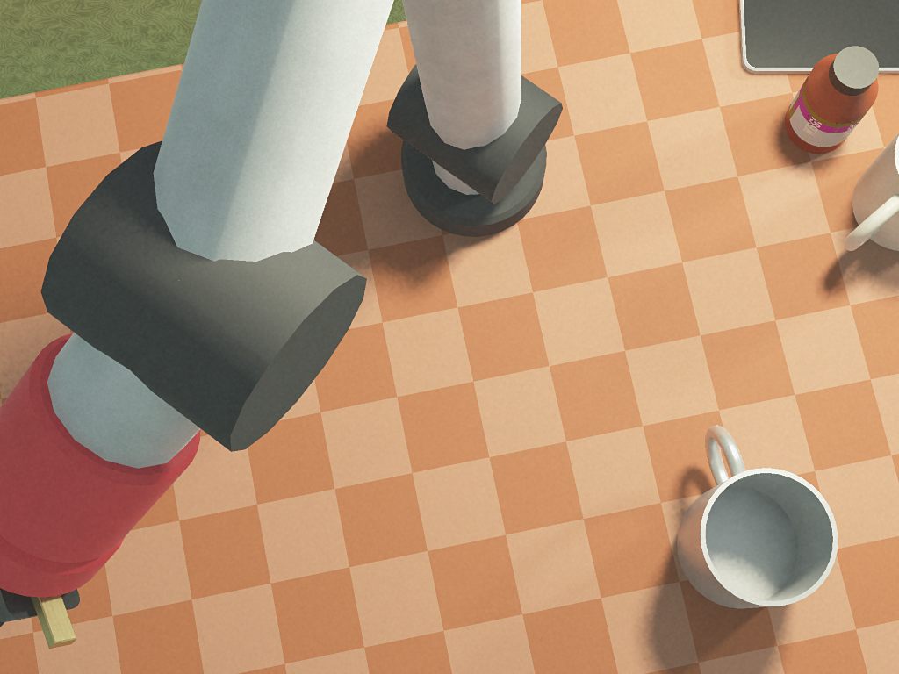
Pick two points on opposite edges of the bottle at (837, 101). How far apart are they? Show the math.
Real size ~ 4.6 cm
Opposite edges: (805, 80), (862, 118)
Apparent size = sqrt((862 - 805)**2 + (118 - 80)**2) = 69 px
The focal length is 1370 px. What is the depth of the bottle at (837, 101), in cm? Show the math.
Distance from the camera = focal length * real size / apparent size = 1370 * 4.6 / 69 = 91.3 cm
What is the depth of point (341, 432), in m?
0.962
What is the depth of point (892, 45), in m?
1.010
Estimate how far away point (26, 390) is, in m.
0.519
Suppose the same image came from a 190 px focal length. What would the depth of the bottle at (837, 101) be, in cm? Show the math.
Distance from the camera = focal length * real size / apparent size = 190 * 4.6 / 69 = 12.7 cm
